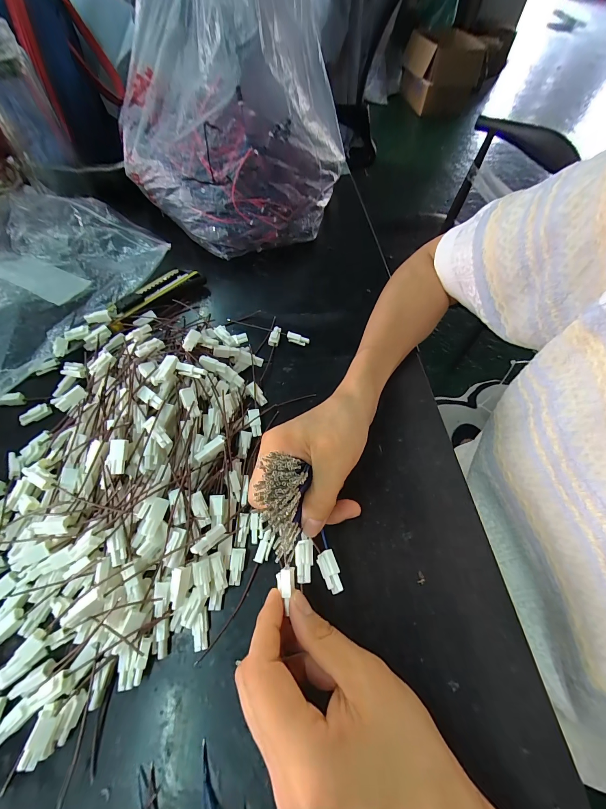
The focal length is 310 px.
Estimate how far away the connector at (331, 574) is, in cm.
19.9
